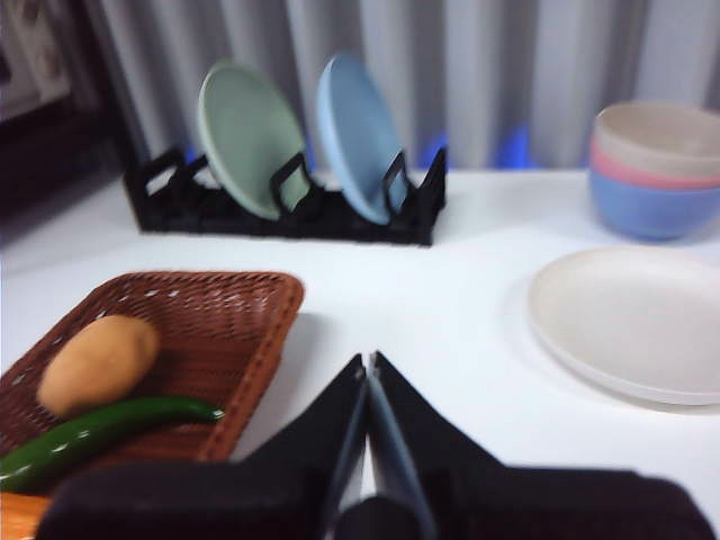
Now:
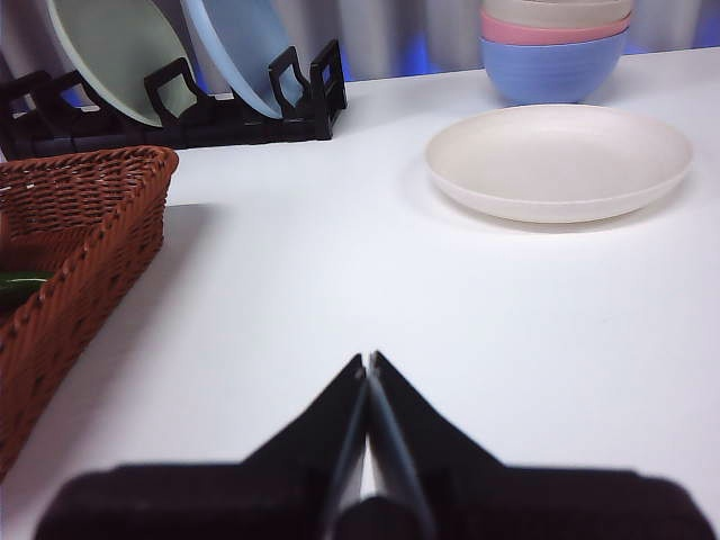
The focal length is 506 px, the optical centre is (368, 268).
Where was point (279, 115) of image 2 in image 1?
[385, 221]
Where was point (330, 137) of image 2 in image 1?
[430, 243]
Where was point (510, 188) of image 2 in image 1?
[610, 342]
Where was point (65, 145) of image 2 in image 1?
[193, 226]
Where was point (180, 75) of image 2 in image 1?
[297, 169]
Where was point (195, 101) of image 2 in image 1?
[307, 191]
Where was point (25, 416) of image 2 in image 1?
out of view
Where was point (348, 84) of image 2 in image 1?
[448, 178]
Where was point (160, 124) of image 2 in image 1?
[277, 217]
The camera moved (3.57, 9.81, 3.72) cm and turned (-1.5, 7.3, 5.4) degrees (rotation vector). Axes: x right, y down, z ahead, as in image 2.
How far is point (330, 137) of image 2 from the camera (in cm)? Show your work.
In image 1: (430, 243)
Lens distortion: small
Without the rotation = (430, 243) rotated by (1.5, -7.3, -5.4) degrees = (362, 227)
Disparity in y = 227 - 137 = 90 px
Pixels from centre = 227 - 268 = -41 px
Depth = (focal length · move down - pixels from centre · move ahead) / disparity = (506 · 9.81 - (-41) · 3.72) / 90 = (4963.86 - (-152.52)) / 90 = 5116.38 / 90 = 56.8 cm
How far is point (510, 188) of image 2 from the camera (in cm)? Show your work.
In image 1: (610, 342)
Lens distortion: small
Without the rotation = (610, 342) rotated by (1.5, -7.3, -5.4) degrees = (539, 306)
Disparity in y = 306 - 188 = 118 px
Pixels from centre = 306 - 268 = 38 px
Depth = (focal length · move down - pixels from centre · move ahead) / disparity = (506 · 9.81 - 38 · 3.72) / 118 = (4963.86 - 141.36) / 118 = 4822.5 / 118 = 40.9 cm
